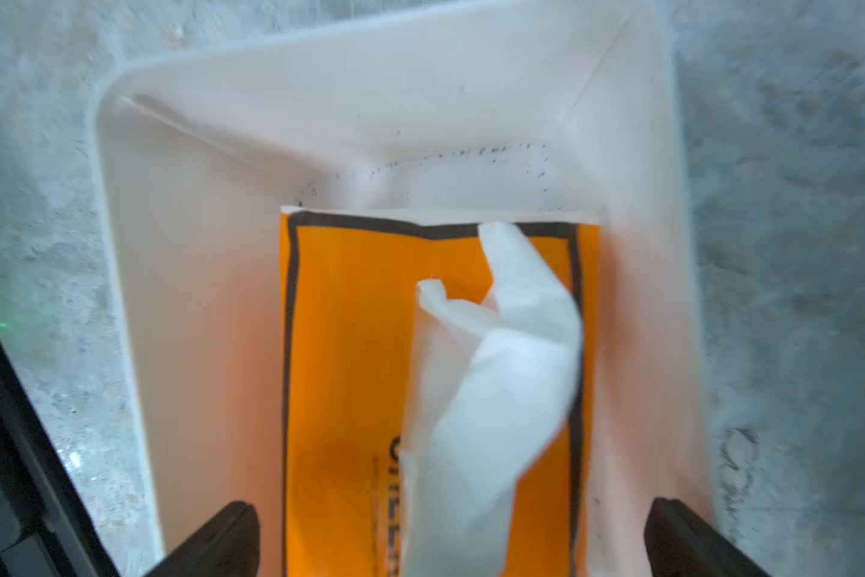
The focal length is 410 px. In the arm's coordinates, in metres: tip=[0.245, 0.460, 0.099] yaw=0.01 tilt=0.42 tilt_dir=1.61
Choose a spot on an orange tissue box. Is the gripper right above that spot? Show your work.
Orange tissue box: pixel (348, 374)
Going straight down, the gripper lands at: (452, 402)
Error right in the picture ≈ -0.027 m
Error up in the picture ≈ 0.031 m
Picture right, in the arm's axes = (cos(yaw), sin(yaw)) = (cos(0.01), sin(0.01)) = (1.000, 0.010)
Picture up, in the arm's axes = (-sin(yaw), cos(yaw)) = (-0.010, 1.000)
Move = error right × picture right + error up × picture up = -0.027 × (1.000, 0.010) + 0.031 × (-0.010, 1.000) = (-0.027, 0.031) m
Target = tip + move = (0.245, 0.460) + (-0.027, 0.031) = (0.218, 0.491) m
Distance to move = √((-0.027)² + 0.031²) = 0.041 m
Lined up (within 0.02 m)? 0.041 ≥ 0.02, so no
